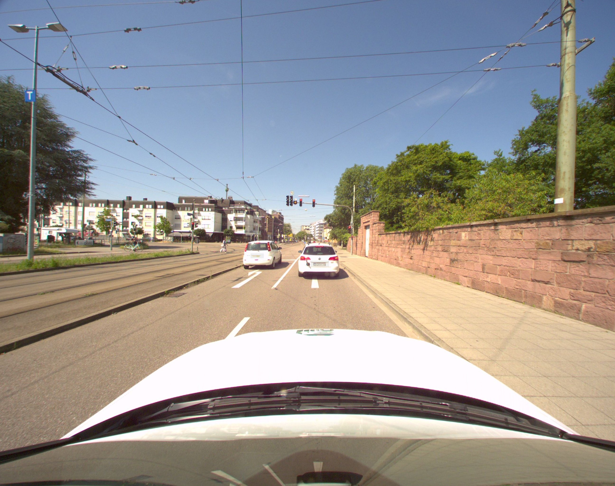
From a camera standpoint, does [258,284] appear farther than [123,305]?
Yes

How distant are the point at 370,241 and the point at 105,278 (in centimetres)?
1608

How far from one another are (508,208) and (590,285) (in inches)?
205

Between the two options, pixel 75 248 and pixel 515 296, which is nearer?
pixel 515 296

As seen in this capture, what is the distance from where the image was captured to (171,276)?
364 inches

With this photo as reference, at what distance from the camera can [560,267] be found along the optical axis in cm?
439

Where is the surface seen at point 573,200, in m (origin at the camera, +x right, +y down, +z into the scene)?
(22.29, -3.47, 19.59)

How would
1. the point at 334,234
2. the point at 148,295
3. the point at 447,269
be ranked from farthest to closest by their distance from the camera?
the point at 334,234 > the point at 447,269 > the point at 148,295

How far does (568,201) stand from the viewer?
17692 mm

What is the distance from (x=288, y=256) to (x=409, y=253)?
1228cm

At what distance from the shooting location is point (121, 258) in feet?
44.9

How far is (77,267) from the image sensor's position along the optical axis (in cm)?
1085

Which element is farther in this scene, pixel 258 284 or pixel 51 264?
pixel 51 264

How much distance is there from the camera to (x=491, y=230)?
6.10m

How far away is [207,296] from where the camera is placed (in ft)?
21.3

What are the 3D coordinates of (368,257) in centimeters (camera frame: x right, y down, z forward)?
(478, 136, 1951)

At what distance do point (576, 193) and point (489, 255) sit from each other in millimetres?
21844

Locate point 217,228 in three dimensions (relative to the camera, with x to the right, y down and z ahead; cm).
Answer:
(-3216, -427, 7834)

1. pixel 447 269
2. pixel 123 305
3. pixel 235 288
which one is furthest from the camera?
pixel 447 269

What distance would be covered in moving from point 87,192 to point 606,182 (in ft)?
170

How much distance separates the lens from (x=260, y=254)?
12.3m

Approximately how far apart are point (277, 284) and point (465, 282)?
604 centimetres

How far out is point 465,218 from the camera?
329 inches
